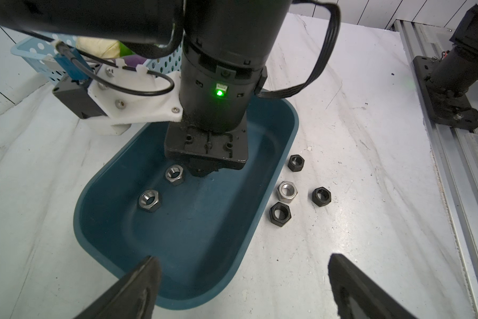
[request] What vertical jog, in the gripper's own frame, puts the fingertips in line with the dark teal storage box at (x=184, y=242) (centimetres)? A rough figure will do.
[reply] 8 centimetres down
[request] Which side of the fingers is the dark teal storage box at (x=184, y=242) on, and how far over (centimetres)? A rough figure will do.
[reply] 6 centimetres to the left
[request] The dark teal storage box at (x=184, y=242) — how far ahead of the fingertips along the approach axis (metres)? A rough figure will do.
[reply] around 0.08 metres
